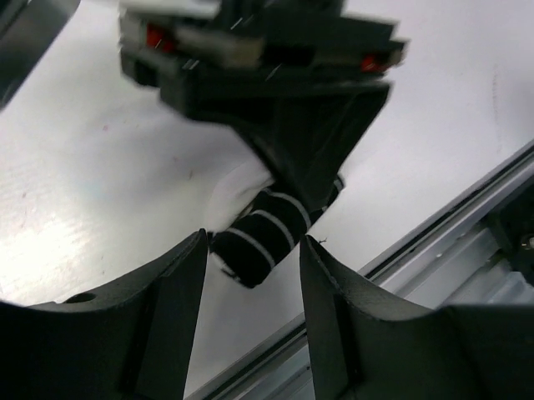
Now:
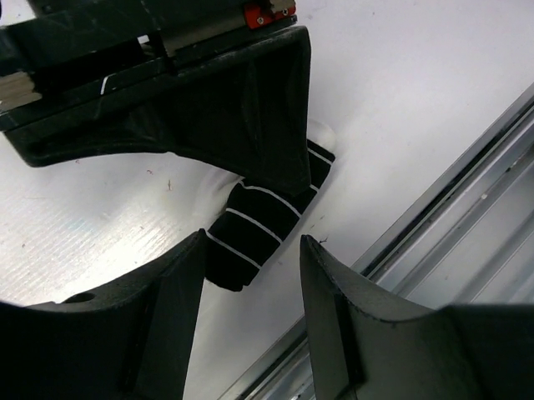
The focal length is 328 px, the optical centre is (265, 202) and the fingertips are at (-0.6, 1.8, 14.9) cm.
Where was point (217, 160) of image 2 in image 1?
[288, 162]
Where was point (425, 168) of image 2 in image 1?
[401, 220]
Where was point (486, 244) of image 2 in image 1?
[435, 295]
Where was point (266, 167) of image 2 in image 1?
[306, 181]
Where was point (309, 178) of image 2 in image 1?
[326, 200]
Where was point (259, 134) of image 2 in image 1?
[320, 152]
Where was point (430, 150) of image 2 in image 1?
[408, 206]
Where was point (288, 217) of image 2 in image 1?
[304, 229]
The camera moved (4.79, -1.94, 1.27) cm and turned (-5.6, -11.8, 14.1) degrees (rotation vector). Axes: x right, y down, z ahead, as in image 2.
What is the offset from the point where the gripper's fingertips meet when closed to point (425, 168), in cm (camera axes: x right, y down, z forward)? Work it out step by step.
In image 1: (401, 220)
Lens distortion: small
Corrected for the turn = (401, 220) rotated by (5.6, 11.8, -14.1) degrees = (485, 142)
Disparity in x = 485 - 425 = 60 px
Pixels from centre = 485 - 265 = 220 px
Depth = (focal length * move right - pixels from centre * move ahead) / disparity = (328 * 4.79 - 220 * 1.27) / 60 = (1571.12 - 279.4) / 60 = 1291.72 / 60 = 21.5 cm
Right of the camera = (x - centre x) * depth / focal length = (425 - 265) * 21.5 / 328 = 10.5 cm
Down from the camera = (y - centre y) * depth / focal length = (168 - 202) * 21.5 / 328 = -2.2 cm
Offset = (right, down, depth) - fingertips = (10.5, -2.2, 21.5) - (-0.6, 1.8, 14.9) = (11.1, -4.0, 6.6) cm
Is that point where the fingertips would close? no
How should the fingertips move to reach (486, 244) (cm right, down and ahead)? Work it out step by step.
In image 1: (435, 295)
Lens distortion: small
Corrected for the turn = (435, 295) rotated by (5.6, 11.8, -14.1) degrees = (545, 214)
Disparity in x = 545 - 486 = 59 px
Pixels from centre = 545 - 265 = 280 px
Depth = (focal length * move right - pixels from centre * move ahead) / disparity = (328 * 4.79 - 280 * 1.27) / 59 = (1571.12 - 355.6) / 59 = 1215.52 / 59 = 20.6 cm
Right of the camera ~ 14.1 cm
Down from the camera ~ 2.7 cm
Offset = (right, down, depth) - fingertips = (14.1, 2.7, 20.6) - (-0.6, 1.8, 14.9) = (14.7, 0.9, 5.7) cm
Is that point where the fingertips would close? no
